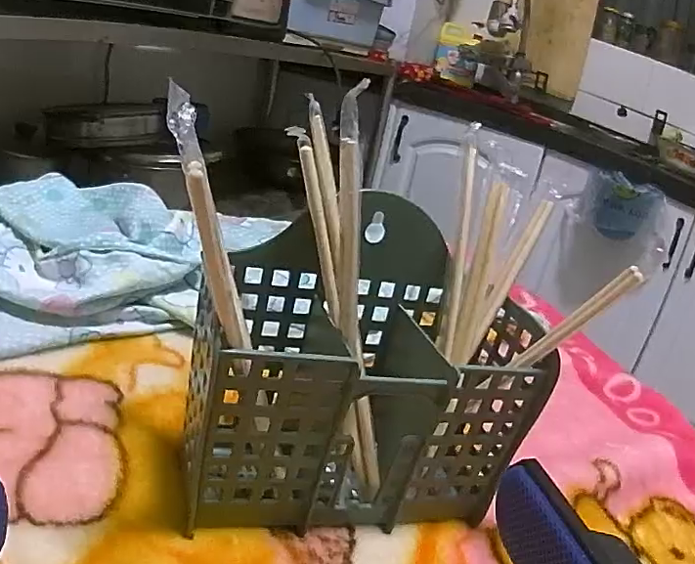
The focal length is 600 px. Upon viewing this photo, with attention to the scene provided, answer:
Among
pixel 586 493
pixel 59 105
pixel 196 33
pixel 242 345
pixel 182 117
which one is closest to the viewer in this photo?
pixel 182 117

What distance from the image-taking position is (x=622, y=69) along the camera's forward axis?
5.702 ft

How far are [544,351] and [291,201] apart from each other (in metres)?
1.117

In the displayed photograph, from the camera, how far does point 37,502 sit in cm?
25.3

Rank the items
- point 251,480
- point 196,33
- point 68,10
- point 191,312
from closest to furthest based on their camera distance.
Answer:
point 251,480, point 191,312, point 68,10, point 196,33

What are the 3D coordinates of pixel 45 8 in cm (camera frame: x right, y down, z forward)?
(-36.8, -35.8, 64.3)

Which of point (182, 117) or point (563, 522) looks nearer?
point (563, 522)

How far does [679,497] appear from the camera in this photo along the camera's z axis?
40.4 centimetres

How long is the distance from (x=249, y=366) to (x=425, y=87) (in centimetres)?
138.9

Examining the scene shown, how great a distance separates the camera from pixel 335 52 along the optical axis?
1324 mm

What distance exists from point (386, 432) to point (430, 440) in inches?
0.93

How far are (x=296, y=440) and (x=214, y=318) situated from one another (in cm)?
6.9

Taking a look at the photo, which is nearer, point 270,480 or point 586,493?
point 270,480

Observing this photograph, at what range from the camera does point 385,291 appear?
0.329m

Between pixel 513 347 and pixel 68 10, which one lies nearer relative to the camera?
pixel 513 347

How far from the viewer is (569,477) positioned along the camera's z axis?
0.380 m

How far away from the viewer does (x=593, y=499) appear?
0.370 metres

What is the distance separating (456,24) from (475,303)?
1.846 metres

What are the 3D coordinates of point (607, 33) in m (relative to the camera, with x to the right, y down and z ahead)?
(0.891, -0.817, 1.759)

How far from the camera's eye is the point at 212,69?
1.450m

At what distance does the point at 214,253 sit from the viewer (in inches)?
8.34

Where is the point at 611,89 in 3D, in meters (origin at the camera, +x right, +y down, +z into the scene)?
(0.879, -0.623, 1.771)

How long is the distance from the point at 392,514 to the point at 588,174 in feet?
4.122
